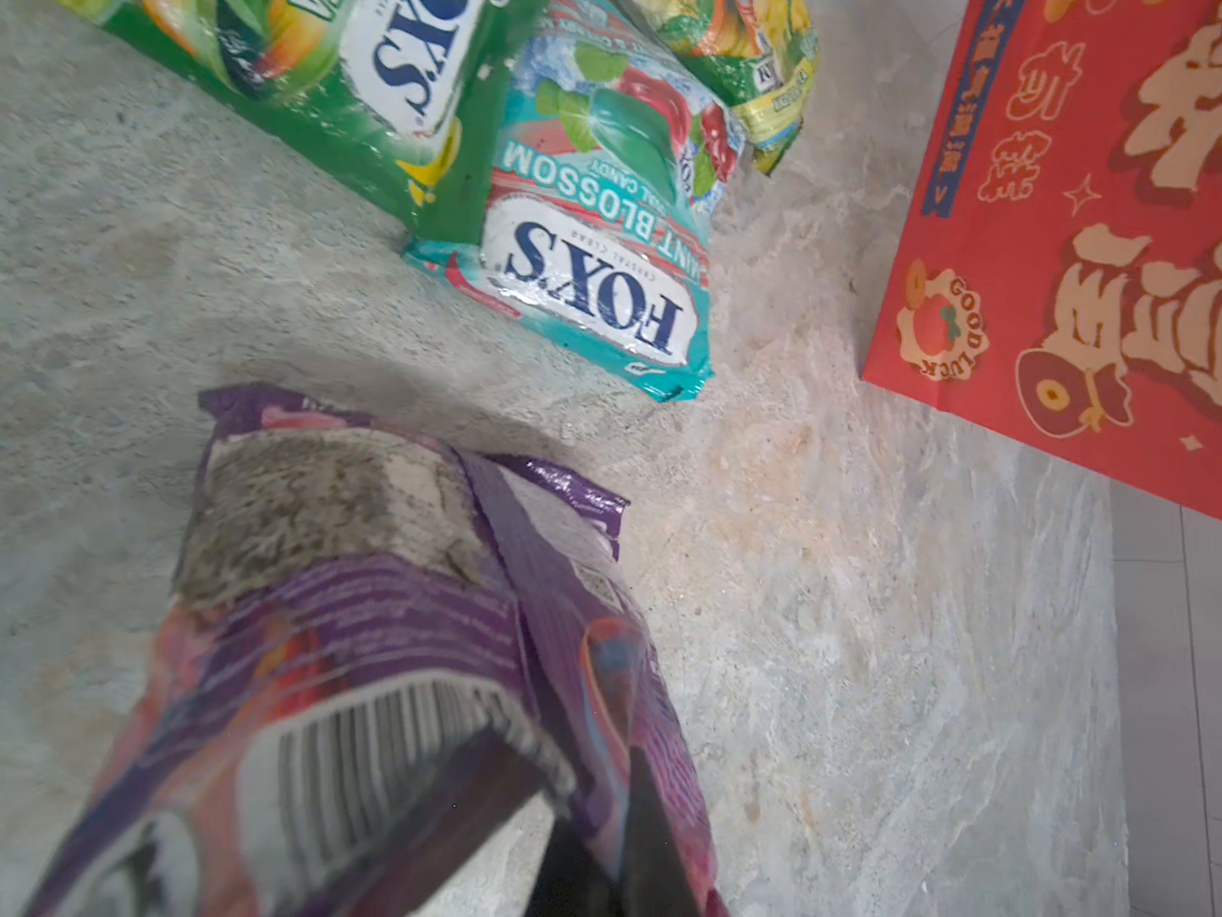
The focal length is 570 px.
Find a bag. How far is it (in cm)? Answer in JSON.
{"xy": [619, 142], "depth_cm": 21.5}
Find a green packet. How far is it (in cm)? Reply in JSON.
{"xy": [349, 15], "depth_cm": 17.0}
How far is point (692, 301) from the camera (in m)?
0.232
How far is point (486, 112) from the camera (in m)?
0.196
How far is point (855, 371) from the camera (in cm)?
35.9
